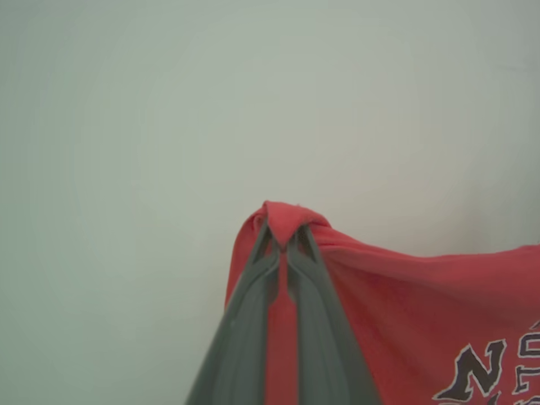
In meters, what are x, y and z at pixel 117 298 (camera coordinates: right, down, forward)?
(-0.138, 0.088, 0.246)

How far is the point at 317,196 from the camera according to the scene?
304 mm

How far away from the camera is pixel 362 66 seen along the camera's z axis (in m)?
0.403

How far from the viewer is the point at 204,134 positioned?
25.7 centimetres

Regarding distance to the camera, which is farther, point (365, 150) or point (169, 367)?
point (365, 150)

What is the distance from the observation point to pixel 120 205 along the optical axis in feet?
0.782

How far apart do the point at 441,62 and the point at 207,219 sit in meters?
0.451

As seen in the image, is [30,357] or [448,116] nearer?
[30,357]

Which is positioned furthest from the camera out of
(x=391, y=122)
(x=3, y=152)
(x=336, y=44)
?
(x=391, y=122)

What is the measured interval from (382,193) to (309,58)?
0.228 meters

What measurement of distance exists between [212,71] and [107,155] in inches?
6.80

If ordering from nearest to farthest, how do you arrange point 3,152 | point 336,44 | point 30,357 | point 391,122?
point 30,357
point 3,152
point 336,44
point 391,122

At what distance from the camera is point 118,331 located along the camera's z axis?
24.9 cm

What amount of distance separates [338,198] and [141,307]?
0.235 meters

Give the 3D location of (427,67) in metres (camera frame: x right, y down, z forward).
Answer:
(0.254, -0.217, 0.431)

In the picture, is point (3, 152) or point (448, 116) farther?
point (448, 116)

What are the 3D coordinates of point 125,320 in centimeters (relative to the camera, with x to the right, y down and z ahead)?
(-13.4, 11.0, 25.0)

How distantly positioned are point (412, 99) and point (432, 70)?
0.057m

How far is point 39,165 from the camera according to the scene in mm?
253

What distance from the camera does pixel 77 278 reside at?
23.3 cm

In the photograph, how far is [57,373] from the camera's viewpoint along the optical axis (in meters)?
0.235

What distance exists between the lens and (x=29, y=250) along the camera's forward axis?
219mm

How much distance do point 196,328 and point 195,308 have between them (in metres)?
0.022
